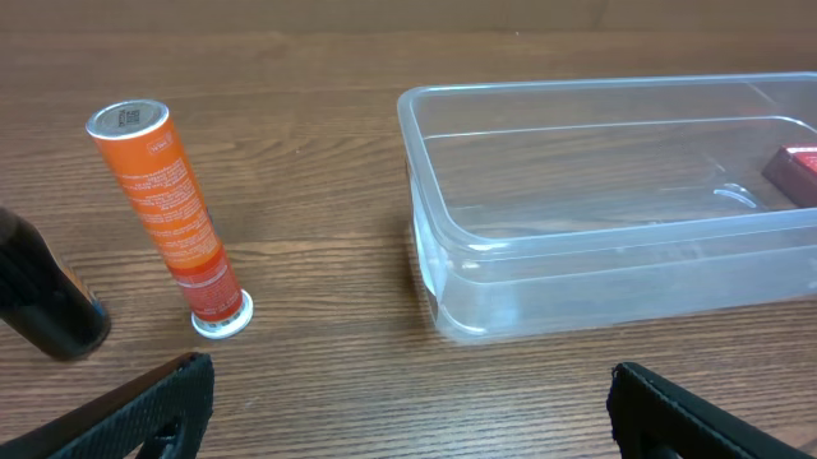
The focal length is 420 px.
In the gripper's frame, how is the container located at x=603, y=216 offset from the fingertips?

The fingertips will meet the container located at x=603, y=216 after a gripper-frame move of 151 millimetres to the right, 60 millimetres down and 226 millimetres forward.

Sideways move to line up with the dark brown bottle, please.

The lateral offset of the dark brown bottle from the gripper fingertips is 175 millimetres to the left.

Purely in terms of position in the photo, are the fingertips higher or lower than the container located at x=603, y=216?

The fingertips are lower in the photo.

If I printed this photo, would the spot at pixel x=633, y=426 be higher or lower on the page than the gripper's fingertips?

The spot at pixel x=633, y=426 is lower in the photo.

